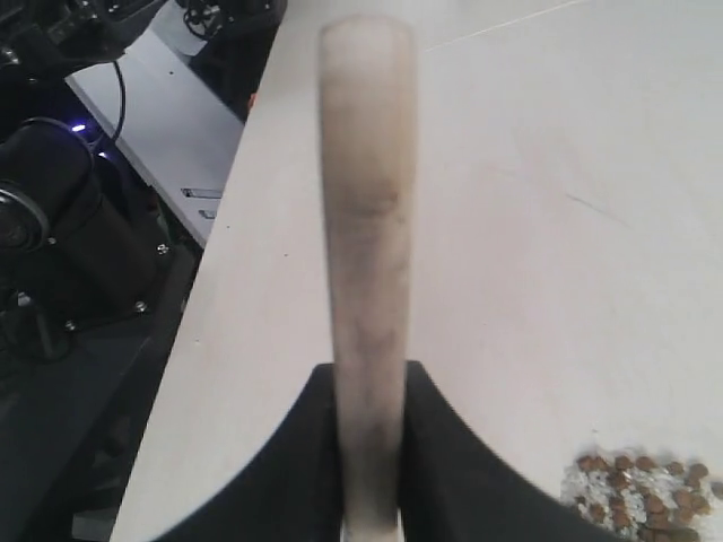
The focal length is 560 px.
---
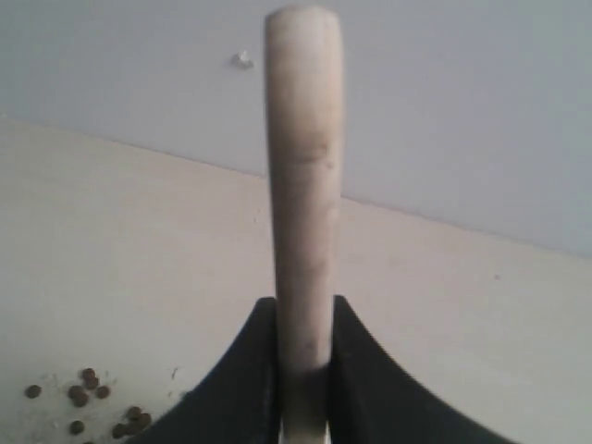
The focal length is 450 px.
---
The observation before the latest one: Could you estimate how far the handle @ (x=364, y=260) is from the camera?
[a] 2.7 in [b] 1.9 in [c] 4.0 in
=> [a] 2.7 in
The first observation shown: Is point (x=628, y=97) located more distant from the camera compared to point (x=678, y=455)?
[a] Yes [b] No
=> [a] Yes
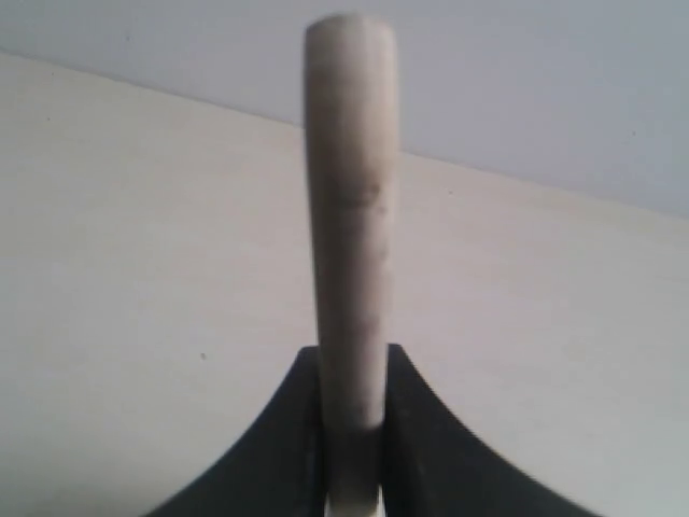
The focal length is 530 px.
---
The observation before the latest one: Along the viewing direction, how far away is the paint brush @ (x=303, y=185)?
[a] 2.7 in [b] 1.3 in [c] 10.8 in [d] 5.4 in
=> [a] 2.7 in
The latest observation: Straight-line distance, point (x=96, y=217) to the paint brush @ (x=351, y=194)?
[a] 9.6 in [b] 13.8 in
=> [b] 13.8 in
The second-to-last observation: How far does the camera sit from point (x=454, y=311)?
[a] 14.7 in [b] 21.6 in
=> [a] 14.7 in
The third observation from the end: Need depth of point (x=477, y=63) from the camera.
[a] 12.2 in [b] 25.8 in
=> [b] 25.8 in
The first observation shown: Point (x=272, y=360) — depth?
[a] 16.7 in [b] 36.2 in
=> [a] 16.7 in
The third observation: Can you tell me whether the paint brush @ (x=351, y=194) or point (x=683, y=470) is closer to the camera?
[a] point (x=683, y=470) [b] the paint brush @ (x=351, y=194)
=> [b] the paint brush @ (x=351, y=194)
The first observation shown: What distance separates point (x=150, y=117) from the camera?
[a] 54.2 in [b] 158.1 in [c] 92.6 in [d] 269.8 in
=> [a] 54.2 in
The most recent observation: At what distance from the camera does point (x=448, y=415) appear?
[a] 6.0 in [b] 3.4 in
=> [b] 3.4 in
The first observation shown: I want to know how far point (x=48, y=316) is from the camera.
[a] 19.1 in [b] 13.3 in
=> [a] 19.1 in
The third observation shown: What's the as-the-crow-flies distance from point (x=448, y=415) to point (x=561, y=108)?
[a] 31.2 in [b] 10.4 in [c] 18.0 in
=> [c] 18.0 in
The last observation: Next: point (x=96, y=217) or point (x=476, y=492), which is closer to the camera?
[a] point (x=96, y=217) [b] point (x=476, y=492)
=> [b] point (x=476, y=492)
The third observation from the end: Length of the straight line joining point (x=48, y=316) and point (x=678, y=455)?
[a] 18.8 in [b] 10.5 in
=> [a] 18.8 in
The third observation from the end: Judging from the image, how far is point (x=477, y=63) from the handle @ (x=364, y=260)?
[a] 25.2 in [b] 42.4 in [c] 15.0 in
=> [a] 25.2 in
